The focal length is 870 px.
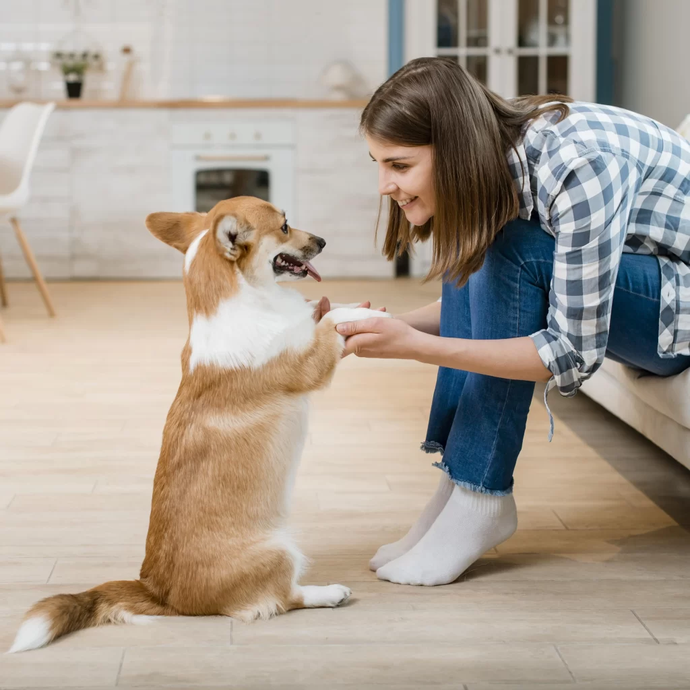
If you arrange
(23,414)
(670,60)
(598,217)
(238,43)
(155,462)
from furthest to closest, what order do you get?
(238,43) → (670,60) → (23,414) → (155,462) → (598,217)

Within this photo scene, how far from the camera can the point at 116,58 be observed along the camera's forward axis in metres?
5.72

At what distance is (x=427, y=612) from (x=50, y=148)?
15.1 feet

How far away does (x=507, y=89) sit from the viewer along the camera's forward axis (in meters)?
5.46

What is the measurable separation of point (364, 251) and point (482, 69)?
138 centimetres

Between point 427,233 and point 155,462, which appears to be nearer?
point 427,233

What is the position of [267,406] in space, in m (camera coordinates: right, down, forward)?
(-0.12, 0.09, 1.34)

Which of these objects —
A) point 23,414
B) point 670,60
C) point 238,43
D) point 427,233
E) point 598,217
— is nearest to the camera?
point 598,217

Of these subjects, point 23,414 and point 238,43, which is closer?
point 23,414

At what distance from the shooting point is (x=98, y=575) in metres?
1.48

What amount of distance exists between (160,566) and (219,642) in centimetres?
14

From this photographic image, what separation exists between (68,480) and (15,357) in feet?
4.62

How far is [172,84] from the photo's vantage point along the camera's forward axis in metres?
5.80

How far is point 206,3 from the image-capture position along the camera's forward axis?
18.7ft

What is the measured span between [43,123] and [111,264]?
1634 millimetres

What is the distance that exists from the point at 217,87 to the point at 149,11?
64 centimetres

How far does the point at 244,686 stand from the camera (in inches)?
44.6

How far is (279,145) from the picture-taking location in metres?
5.28

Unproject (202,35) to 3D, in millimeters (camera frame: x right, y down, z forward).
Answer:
(-937, -2036, 5734)

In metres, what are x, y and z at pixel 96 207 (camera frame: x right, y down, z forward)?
(-1.52, -0.84, 5.32)

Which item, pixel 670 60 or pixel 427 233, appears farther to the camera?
pixel 670 60

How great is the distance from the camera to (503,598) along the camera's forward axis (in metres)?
1.40

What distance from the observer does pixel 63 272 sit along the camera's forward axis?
5.39 metres
